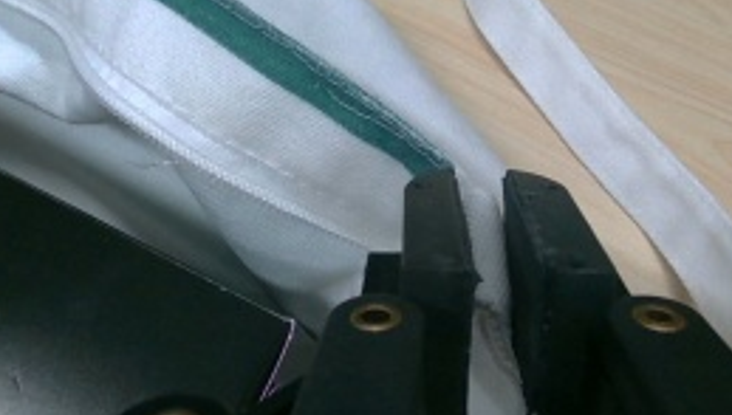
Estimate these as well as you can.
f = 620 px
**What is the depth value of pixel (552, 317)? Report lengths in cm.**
7.5 centimeters.

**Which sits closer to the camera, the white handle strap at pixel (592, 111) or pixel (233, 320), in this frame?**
Pixel (233, 320).

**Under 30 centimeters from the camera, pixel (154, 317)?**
Yes.

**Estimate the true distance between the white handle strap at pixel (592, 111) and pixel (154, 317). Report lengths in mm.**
151 millimeters.

